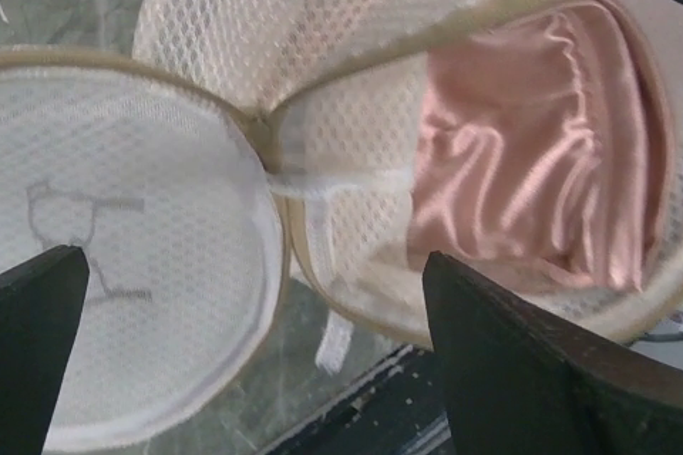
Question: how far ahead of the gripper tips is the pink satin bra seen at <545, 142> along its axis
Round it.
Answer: 3in

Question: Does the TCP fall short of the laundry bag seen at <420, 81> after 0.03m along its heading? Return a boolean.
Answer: true

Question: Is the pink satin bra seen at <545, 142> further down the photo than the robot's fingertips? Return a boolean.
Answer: false

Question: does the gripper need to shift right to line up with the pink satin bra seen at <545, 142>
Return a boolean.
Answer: true

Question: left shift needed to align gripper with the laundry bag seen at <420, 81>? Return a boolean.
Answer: false

